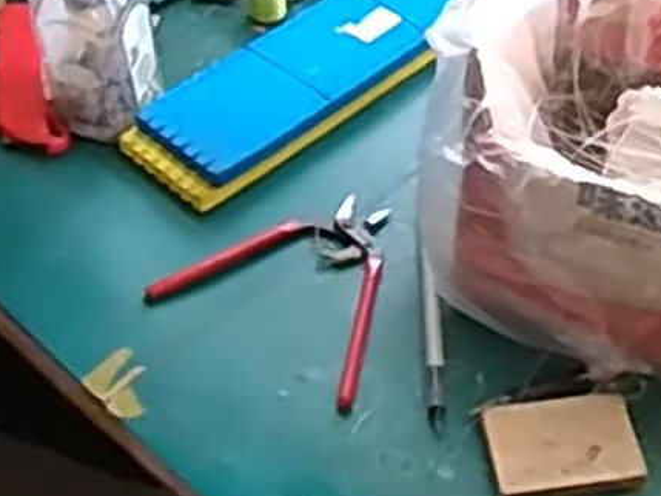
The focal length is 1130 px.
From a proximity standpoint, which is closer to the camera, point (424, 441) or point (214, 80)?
point (424, 441)

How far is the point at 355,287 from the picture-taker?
64.0cm

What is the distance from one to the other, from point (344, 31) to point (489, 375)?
0.27m

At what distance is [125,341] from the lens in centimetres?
61.5

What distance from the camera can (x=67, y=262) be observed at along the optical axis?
0.64 metres

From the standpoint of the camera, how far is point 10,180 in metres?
0.69

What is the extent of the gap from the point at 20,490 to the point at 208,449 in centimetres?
70.2

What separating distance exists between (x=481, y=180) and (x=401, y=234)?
0.14 metres

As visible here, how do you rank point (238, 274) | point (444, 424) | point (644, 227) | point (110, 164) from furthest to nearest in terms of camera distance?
point (110, 164)
point (238, 274)
point (444, 424)
point (644, 227)

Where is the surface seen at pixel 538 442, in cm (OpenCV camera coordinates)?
(10.3, 9.6, 55.7)

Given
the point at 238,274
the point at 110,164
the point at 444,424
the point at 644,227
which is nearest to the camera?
the point at 644,227

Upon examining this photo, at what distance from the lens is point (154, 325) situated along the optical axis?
24.49 inches

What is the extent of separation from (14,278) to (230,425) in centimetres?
15.6

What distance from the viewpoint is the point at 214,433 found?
57.9cm

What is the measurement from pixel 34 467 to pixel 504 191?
0.83m

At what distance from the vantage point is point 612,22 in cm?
60.1

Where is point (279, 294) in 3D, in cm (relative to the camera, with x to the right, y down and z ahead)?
(-2.8, 2.6, 63.8)

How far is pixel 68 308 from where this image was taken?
0.62 metres

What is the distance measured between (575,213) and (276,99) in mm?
250

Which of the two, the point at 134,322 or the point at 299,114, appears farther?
the point at 299,114

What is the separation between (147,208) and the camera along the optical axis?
68.9 cm

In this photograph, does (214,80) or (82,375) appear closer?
(82,375)

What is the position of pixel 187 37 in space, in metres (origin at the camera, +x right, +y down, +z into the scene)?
(-0.101, -0.148, 0.795)
